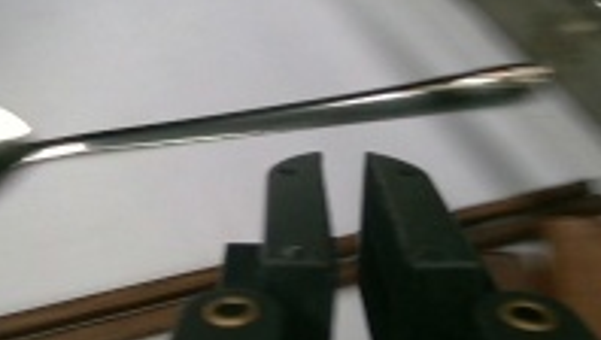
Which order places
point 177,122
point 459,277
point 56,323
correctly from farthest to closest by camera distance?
point 177,122 → point 56,323 → point 459,277

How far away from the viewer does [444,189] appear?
0.158m

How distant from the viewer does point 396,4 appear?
0.186 meters

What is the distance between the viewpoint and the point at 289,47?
7.17 inches

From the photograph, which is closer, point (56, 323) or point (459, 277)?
point (459, 277)

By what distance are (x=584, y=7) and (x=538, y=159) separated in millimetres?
37

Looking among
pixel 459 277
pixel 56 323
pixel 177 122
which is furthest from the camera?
pixel 177 122

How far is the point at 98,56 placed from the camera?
186 millimetres

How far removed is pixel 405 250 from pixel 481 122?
9.9 cm

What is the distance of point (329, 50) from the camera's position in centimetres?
18.1

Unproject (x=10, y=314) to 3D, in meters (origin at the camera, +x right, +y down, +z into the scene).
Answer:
(-0.068, 0.034, 0.152)

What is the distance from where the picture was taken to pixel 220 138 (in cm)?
17.0

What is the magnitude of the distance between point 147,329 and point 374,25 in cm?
10.0

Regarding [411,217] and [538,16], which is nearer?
[411,217]

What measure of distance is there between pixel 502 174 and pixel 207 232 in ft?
0.235

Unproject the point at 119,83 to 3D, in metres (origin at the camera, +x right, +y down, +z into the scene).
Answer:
(-0.050, -0.024, 0.181)

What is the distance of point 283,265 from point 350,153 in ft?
0.311

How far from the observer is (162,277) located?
0.504 ft

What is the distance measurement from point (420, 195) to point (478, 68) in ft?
0.313

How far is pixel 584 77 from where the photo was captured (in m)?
0.154

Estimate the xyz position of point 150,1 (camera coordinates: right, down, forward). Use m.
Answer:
(-0.045, -0.050, 0.194)

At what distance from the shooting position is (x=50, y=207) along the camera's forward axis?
165 millimetres
